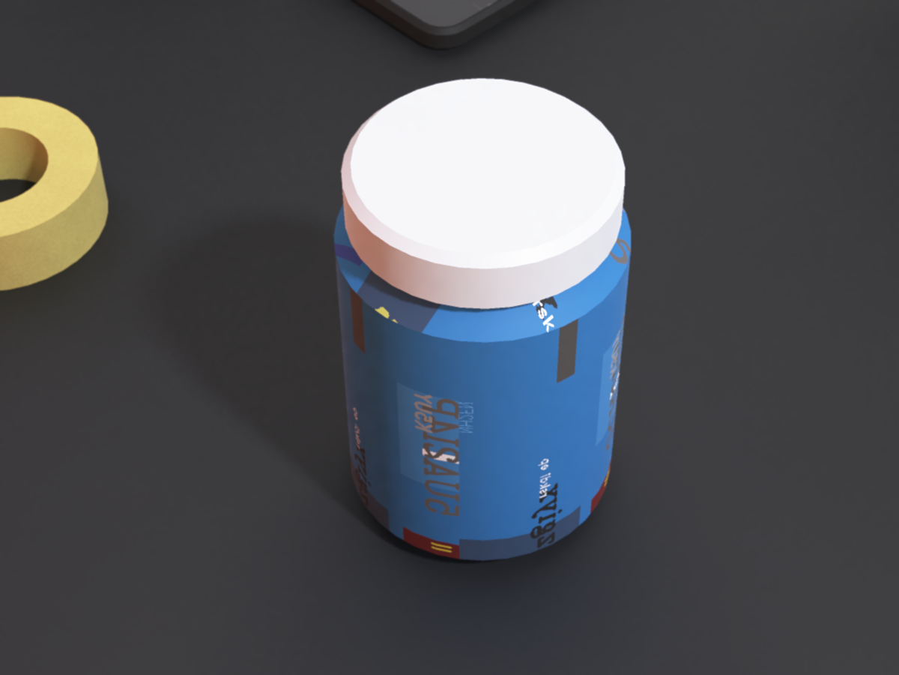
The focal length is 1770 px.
closer one (the surface at (571, 283), the surface at (795, 54)) = the surface at (571, 283)
range the surface at (505, 427) to the jar seen at (482, 314) = 3.1 cm
the surface at (505, 427) observed depth = 37.0 cm
the jar seen at (482, 314) z-depth = 35.0 cm
measured depth of the surface at (528, 248) = 34.0 cm
measured distance the surface at (447, 493) to the surface at (528, 248) = 7.2 cm
